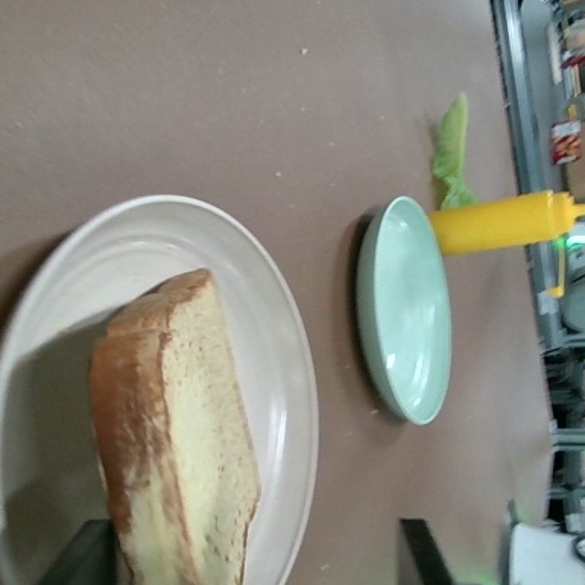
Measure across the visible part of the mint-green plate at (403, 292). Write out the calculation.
Actual size ≈ 19.4 cm
Edges: (390, 204), (417, 423)
Size in pixels = √((417 - 390)² + (423 - 204)²) = 221 px
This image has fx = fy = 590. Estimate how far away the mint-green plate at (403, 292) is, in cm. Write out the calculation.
Depth = focal length · actual size / size in pixels = 590 · 19.4 / 221 = 51.8 cm
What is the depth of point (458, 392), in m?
0.74
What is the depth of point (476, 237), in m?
0.60
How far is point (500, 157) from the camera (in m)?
1.21
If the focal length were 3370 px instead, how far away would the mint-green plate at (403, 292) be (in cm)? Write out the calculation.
Depth = focal length · actual size / size in pixels = 3370 · 19.4 / 221 = 295.8 cm
